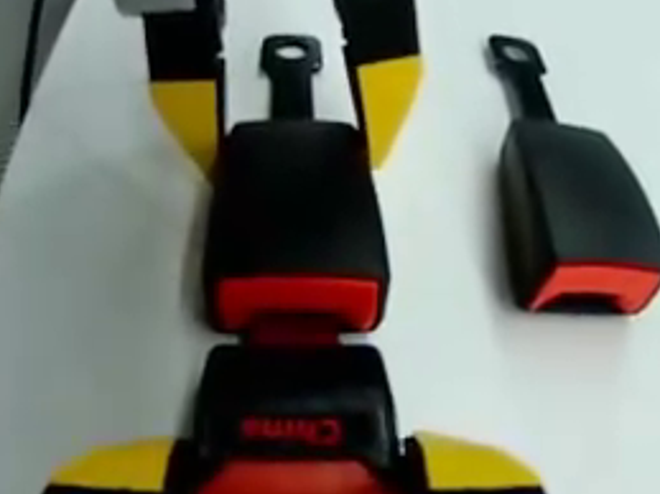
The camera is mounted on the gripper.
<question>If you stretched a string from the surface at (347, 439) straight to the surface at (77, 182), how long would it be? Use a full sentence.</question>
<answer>The real-world distance between the surface at (347, 439) and the surface at (77, 182) is approximately 143 millimetres.</answer>
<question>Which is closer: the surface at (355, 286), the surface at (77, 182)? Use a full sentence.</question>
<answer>Comparing how far the surface at (355, 286) and the surface at (77, 182) are from the camera, the nearer is the surface at (355, 286).</answer>
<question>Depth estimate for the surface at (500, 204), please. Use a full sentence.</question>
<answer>The surface at (500, 204) appears at a camera distance of 201 millimetres.</answer>
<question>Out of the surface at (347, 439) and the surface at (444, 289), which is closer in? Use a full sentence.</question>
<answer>Measured from the camera, the closer of the surface at (347, 439) and the surface at (444, 289) is the surface at (347, 439).</answer>
